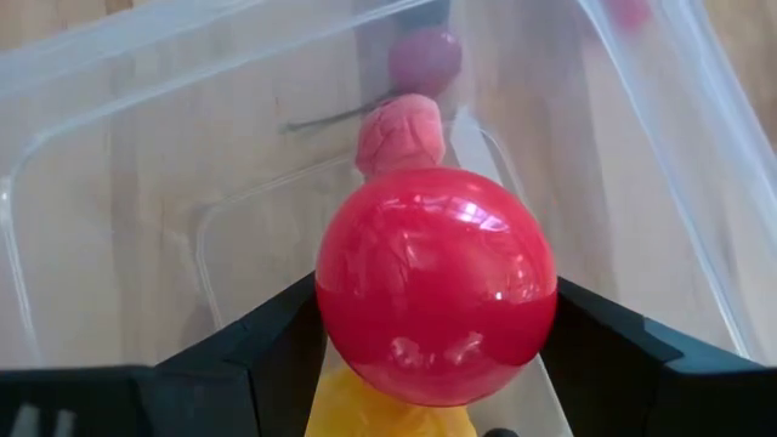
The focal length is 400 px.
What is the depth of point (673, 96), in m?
0.147
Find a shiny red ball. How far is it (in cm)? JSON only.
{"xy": [434, 283], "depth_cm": 7.1}
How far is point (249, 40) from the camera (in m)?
0.154
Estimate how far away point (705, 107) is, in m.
0.147
